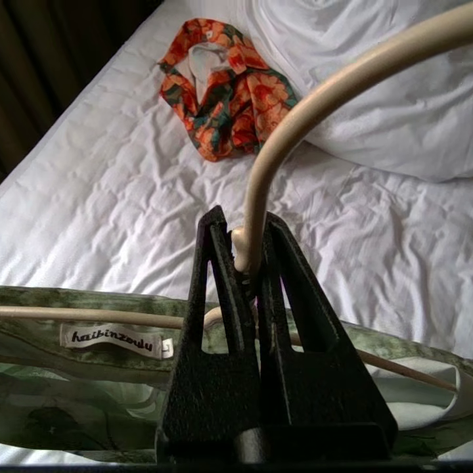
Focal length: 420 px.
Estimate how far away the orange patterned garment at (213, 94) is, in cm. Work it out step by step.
Real span ≈ 21.9 cm
Edge pixels: (184, 122), (257, 53)
Apparent span = √((257 − 184)² + (122 − 53)²) = 100 px
Distance = focal length × real span / apparent span = 420 × 21.9 / 100 = 92.0 cm
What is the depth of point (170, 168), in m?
0.930
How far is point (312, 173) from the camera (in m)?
0.896
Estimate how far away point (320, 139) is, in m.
0.885
